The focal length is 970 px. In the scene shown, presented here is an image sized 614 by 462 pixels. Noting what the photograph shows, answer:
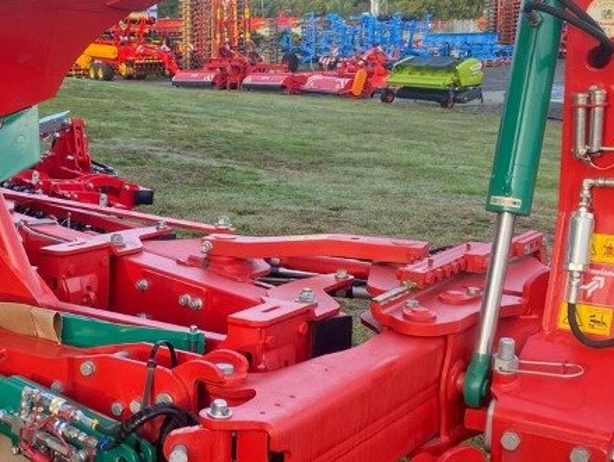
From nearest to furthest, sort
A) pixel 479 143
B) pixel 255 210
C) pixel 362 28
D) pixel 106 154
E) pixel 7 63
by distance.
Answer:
pixel 7 63 → pixel 255 210 → pixel 106 154 → pixel 479 143 → pixel 362 28

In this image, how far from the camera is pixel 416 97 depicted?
2332 centimetres

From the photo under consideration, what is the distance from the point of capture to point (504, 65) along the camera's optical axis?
32.7 meters

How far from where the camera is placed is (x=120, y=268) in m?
3.42

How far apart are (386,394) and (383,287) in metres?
0.66

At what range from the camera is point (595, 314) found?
8.47 feet

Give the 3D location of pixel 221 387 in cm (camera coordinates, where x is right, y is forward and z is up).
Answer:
(-21, 234, -38)

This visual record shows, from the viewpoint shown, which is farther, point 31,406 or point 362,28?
point 362,28

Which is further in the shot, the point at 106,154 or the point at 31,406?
the point at 106,154

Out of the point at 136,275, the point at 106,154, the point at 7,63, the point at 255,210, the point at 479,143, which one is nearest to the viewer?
the point at 7,63

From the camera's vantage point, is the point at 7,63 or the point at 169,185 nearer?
the point at 7,63

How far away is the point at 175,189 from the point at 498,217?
8.23 meters

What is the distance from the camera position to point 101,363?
2.54 m

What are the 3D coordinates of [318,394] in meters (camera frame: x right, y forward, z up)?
(0.02, 2.29, -0.38)

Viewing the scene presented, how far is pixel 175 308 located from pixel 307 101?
2019cm

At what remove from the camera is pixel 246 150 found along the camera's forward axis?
14.1 metres

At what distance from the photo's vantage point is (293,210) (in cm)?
962

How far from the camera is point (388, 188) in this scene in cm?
1118

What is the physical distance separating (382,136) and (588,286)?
13949 mm

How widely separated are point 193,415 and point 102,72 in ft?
95.0

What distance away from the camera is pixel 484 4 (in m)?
56.1

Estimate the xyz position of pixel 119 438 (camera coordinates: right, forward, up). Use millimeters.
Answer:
(-463, 2352, -515)

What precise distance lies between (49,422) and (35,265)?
999mm
